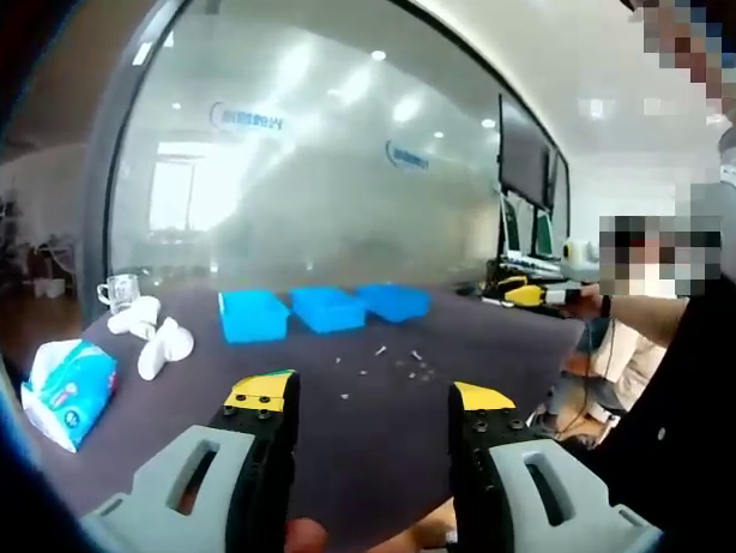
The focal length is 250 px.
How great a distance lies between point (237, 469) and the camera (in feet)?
0.14

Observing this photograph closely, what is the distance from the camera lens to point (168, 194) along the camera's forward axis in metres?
0.51

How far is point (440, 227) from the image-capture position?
3.697 feet

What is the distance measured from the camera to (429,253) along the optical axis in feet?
3.65

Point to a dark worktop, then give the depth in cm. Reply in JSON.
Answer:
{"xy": [381, 425], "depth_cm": 23.1}

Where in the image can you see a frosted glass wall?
[347,148]

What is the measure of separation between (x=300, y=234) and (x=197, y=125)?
19.10 inches

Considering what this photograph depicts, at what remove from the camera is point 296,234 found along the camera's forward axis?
2.503 ft

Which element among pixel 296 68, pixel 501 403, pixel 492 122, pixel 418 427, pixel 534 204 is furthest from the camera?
pixel 492 122

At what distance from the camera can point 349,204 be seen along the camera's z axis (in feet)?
2.78

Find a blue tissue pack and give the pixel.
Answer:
(68, 391)

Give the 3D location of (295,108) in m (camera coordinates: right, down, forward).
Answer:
(-0.237, -0.533, 0.662)

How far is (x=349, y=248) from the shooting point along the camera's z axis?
0.88 meters

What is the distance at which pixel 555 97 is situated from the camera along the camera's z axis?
135.5 centimetres

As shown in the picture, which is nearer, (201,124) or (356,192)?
(201,124)

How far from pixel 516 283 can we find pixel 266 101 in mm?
824

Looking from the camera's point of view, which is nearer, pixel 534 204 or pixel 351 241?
pixel 351 241

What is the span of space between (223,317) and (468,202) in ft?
4.05

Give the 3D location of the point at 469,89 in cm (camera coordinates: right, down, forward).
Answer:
(58.9, -110.3, 111.4)

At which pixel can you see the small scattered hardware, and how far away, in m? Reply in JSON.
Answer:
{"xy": [381, 350], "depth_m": 0.416}

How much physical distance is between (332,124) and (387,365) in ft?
2.51
